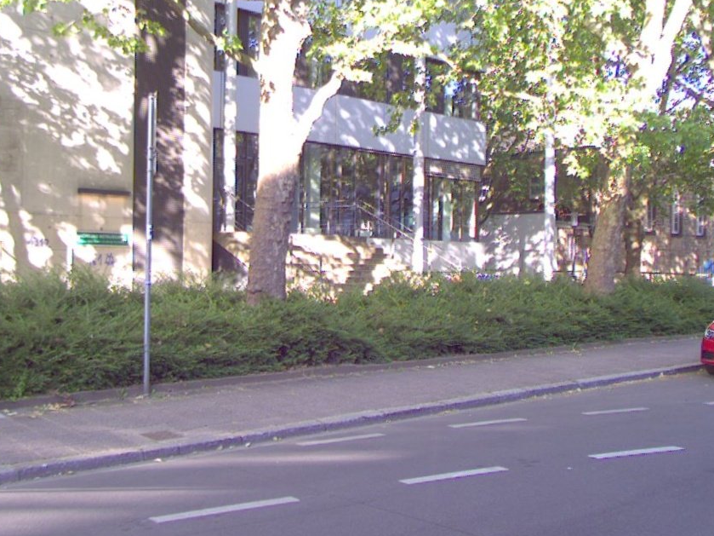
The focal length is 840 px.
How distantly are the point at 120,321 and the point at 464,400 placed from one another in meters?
4.13

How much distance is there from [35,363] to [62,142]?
934 centimetres

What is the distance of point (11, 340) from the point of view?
873 cm

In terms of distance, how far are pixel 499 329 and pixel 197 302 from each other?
5654 mm

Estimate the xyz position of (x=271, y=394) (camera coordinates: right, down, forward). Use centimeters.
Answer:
(-97, 137, 946)

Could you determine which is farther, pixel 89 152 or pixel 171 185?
pixel 171 185

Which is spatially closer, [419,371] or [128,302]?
[128,302]

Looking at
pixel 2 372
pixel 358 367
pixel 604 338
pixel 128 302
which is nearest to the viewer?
pixel 2 372

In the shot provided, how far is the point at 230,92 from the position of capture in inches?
834

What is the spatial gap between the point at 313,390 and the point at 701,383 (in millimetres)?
5852

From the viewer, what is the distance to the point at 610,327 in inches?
657

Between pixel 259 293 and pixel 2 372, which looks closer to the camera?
pixel 2 372

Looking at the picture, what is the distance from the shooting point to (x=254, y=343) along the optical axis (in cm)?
1051

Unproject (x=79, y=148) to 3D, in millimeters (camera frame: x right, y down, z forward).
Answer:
(-5821, -2398, 17178)

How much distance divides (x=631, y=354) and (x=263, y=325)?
23.7 ft

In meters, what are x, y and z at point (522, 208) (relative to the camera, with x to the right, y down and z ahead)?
(8.46, -2.98, 44.85)

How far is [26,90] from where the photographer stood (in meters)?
16.3

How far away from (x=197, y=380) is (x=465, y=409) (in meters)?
3.08

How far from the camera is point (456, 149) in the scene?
3410 centimetres

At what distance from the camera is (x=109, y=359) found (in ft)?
29.5

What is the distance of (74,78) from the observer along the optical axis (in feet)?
56.0

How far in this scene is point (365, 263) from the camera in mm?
22146

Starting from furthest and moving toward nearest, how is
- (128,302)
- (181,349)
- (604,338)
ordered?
1. (604,338)
2. (128,302)
3. (181,349)
